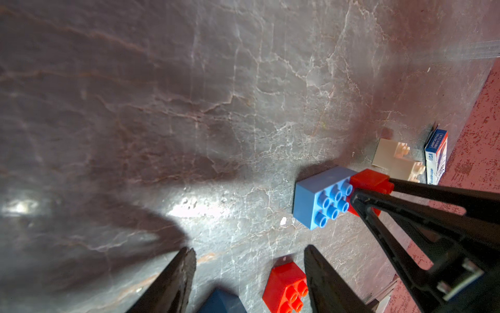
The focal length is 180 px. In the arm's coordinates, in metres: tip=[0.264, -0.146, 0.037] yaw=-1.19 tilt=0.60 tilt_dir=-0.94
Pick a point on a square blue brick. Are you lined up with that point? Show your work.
Square blue brick: at (315, 188)
Going straight down, the gripper lands at: (226, 226)
Error right in the picture ≈ 0.069 m
Error up in the picture ≈ 0.012 m
Picture right, in the arm's axes = (cos(yaw), sin(yaw)) = (cos(-1.19), sin(-1.19)) = (0.372, -0.928)
Picture up, in the arm's axes = (-sin(yaw), cos(yaw)) = (0.928, 0.372)
Move = error right * picture right + error up * picture up = 0.069 * (0.372, -0.928) + 0.012 * (0.928, 0.372) = (0.037, -0.060) m
New position = tip + move = (0.264, -0.146) + (0.037, -0.060) = (0.301, -0.206) m
Length of the move = sqrt(0.037^2 + (-0.060)^2) = 0.070 m
Lined up (within 0.02 m)? 0.070 >= 0.02, so no
